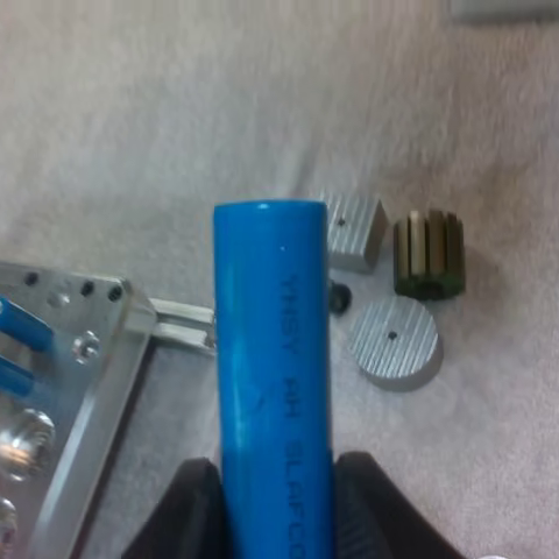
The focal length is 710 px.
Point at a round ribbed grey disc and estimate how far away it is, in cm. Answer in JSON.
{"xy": [394, 346], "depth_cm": 38.5}
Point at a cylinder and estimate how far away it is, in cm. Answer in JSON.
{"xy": [270, 243], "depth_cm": 8.2}
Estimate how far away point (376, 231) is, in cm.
42.5
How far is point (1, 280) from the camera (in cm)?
46.7
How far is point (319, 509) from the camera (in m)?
0.084
